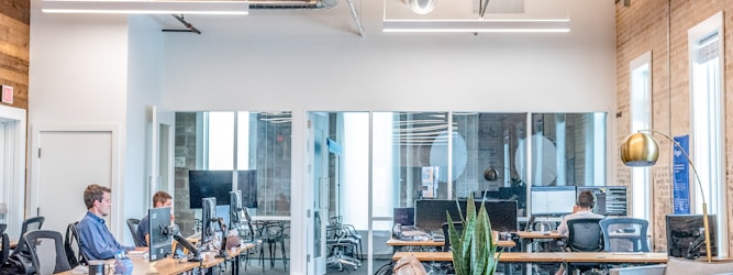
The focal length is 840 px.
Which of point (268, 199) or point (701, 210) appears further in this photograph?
point (268, 199)

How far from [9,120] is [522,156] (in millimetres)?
6155

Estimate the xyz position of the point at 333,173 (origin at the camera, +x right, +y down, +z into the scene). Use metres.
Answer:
(-0.45, 0.49, 11.66)

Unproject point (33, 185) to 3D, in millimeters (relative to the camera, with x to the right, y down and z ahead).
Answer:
(-3796, 545, 9723)

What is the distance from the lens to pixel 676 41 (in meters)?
8.45

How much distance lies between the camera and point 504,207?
8286 millimetres

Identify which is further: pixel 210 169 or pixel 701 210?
pixel 210 169

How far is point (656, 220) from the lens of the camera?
913cm

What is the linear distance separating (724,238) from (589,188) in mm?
2792

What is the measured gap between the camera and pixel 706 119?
7909 mm

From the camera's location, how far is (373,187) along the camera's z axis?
1102 centimetres

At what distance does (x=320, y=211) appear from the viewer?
448 inches

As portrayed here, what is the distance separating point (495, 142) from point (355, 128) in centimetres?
195

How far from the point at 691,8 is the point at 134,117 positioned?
6243 millimetres

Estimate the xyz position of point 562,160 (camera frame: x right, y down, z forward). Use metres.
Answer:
(2.50, 0.29, 10.73)

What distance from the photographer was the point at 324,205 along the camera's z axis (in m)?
11.5

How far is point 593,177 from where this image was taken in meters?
10.7

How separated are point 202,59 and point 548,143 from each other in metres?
4.60

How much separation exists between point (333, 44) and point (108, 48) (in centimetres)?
279

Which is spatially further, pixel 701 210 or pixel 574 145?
pixel 574 145

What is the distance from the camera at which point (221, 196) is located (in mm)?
10563
